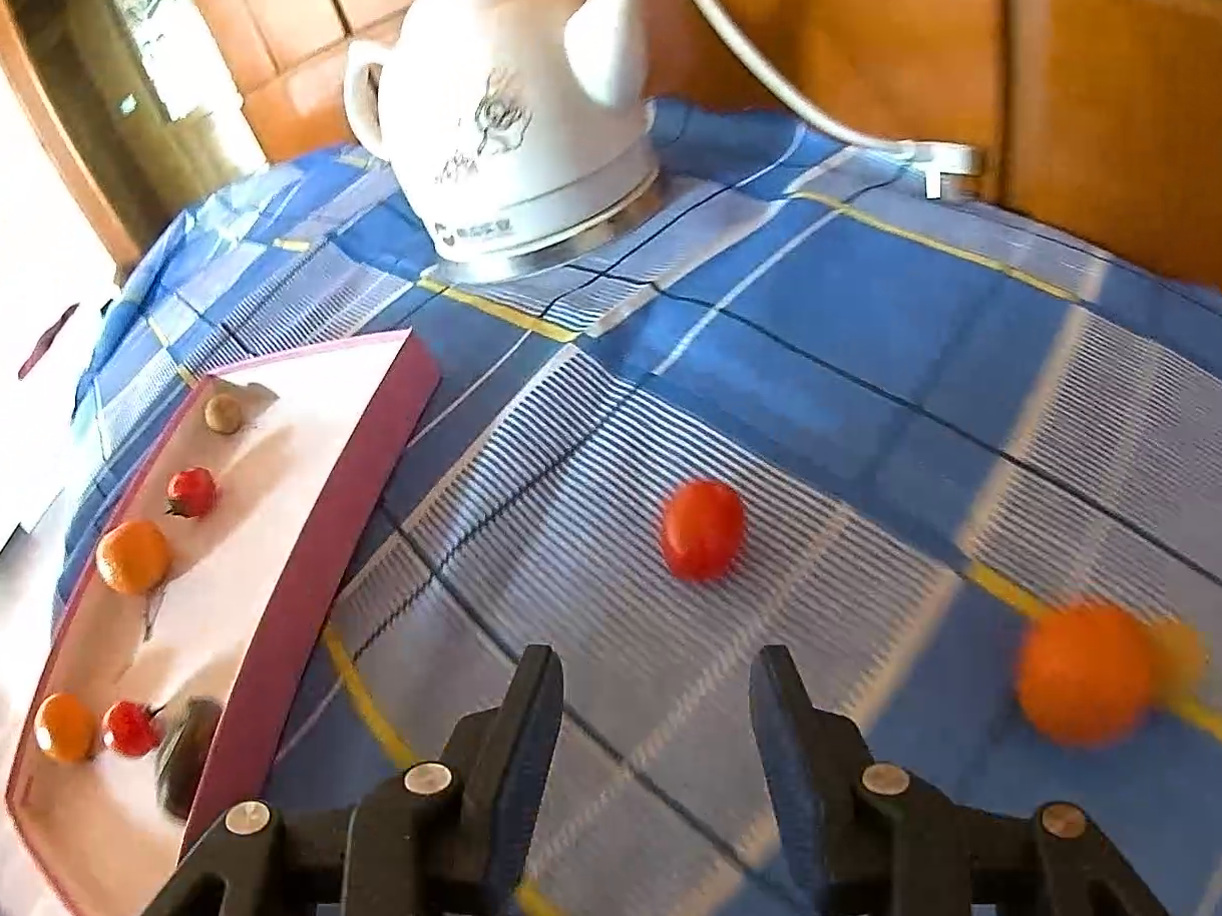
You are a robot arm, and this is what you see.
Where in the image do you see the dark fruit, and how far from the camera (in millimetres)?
<187, 758>, 144 millimeters

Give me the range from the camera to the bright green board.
I can't tell, because I don't see any bright green board.

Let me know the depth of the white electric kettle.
Roughly 249 millimeters from the viewpoint.

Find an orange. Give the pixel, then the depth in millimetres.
<1085, 677>, 118 millimeters

